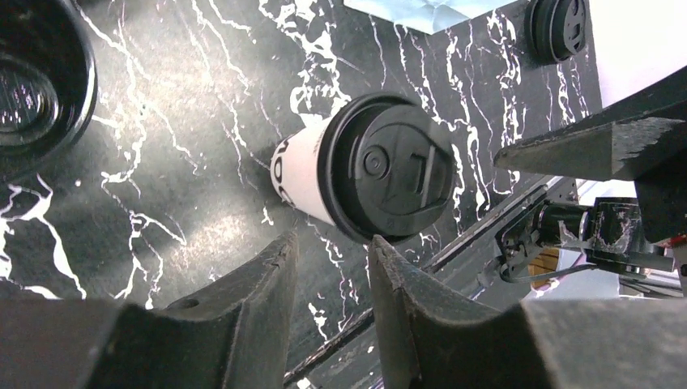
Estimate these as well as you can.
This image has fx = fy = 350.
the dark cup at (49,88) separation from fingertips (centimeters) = 18.8
